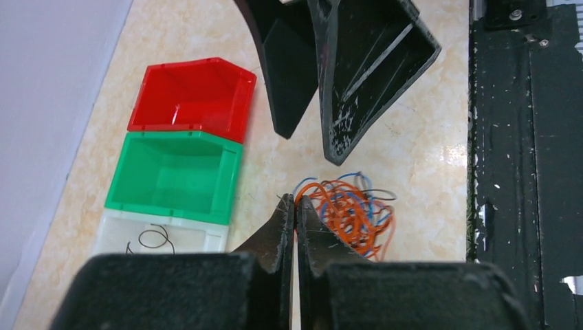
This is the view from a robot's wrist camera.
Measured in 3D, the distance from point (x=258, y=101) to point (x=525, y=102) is 37.3cm.
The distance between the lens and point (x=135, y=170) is 46.6cm.
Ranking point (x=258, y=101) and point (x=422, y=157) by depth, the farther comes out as point (x=258, y=101).
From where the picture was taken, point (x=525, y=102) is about 36.4cm away.
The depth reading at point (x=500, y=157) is 35.6cm.
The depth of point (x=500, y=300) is 3.1cm.
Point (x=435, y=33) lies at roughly 43.2cm from the camera.
